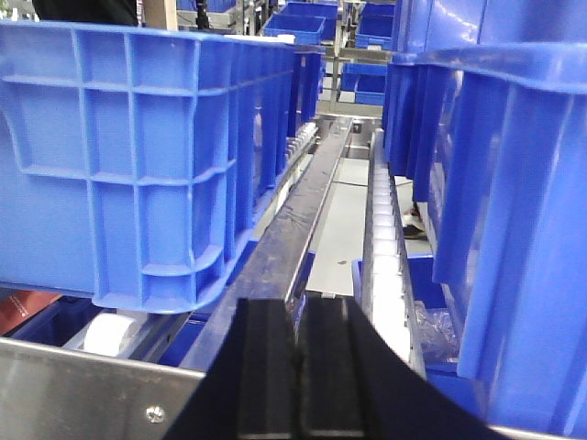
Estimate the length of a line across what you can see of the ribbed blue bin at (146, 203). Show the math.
Real size ≈ 15.7 cm
Endpoints: (138, 310), (161, 31)
Size in the image = sqrt((161 - 138)^2 + (310 - 31)^2) = 280 px
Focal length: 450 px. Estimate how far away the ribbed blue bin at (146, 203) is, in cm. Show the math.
Depth = focal length * real size / size in the image = 450 * 15.7 / 280 = 25.2 cm
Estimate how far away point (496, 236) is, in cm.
20.3
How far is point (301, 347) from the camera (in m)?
0.091
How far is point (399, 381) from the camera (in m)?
0.078
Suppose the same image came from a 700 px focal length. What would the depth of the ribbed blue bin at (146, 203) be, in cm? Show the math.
Depth = focal length * real size / size in the image = 700 * 15.7 / 280 = 39.2 cm
